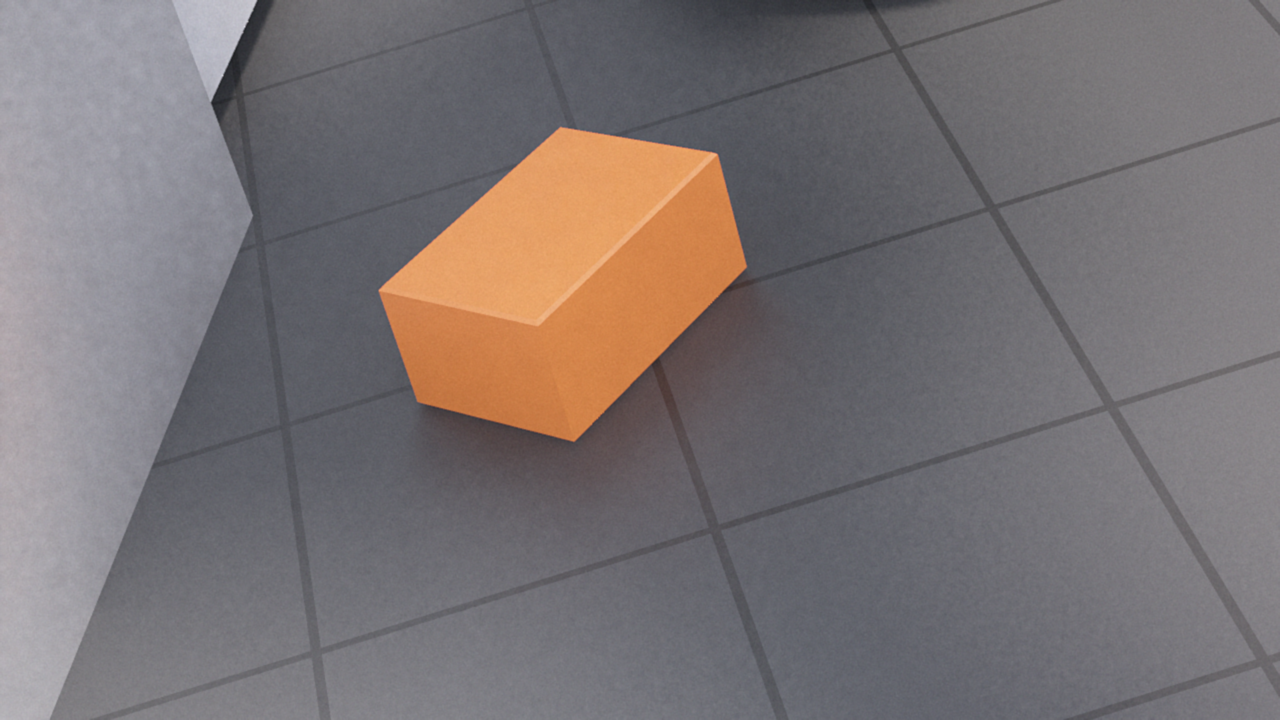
Question: Compute the depth of the spot at pixel (407,696) in camera coordinates.
Answer: approximately 37.0 centimeters

Question: Who's closer to the camera, the spot at pixel (643,129) or the spot at pixel (676,439)?
Answer: the spot at pixel (676,439)

Question: What distance separates the block at (565,281) from the camera?
Answer: approximately 40.2 centimeters

Question: When you look at this picture and think about how far things are from the camera, which would you say is nearer, the spot at pixel (393,140) or the spot at pixel (567,387)?
Answer: the spot at pixel (567,387)

Question: What's the range from the camera to the spot at pixel (610,186)?
Answer: approximately 42.1 centimeters

Question: depth from camera for the spot at pixel (30,304)
Answer: approximately 39.5 centimeters

Question: how far away is the spot at pixel (643,129) from the block at (565,281)
Answer: approximately 8.3 centimeters

